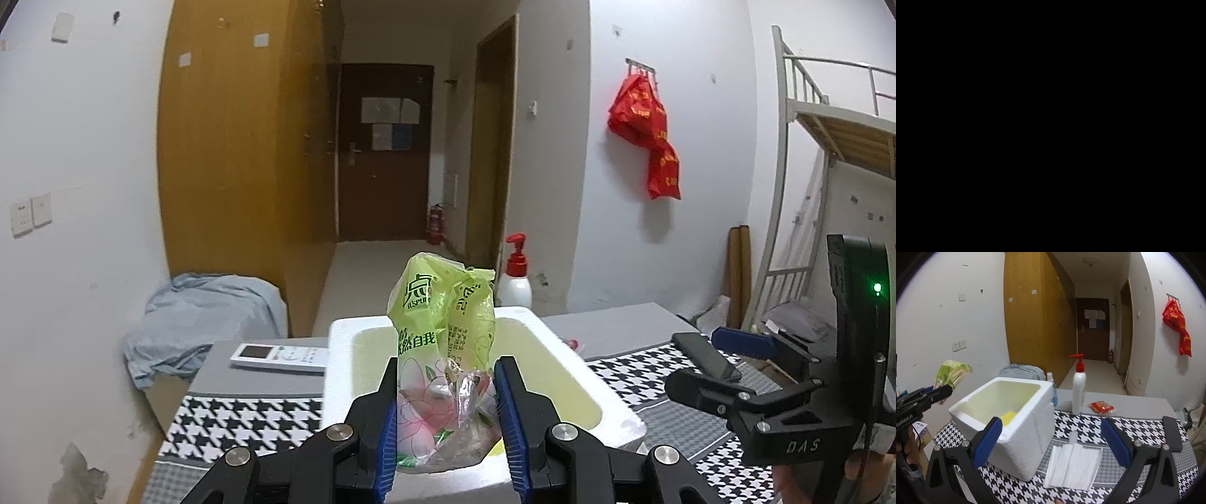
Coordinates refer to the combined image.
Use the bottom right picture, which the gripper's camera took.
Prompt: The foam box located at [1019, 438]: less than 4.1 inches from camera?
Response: no

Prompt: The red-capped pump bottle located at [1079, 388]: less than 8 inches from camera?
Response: no

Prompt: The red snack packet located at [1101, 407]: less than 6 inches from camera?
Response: no

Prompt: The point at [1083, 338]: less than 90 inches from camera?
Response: no

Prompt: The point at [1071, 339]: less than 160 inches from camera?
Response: yes

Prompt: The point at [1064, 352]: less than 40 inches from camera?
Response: no

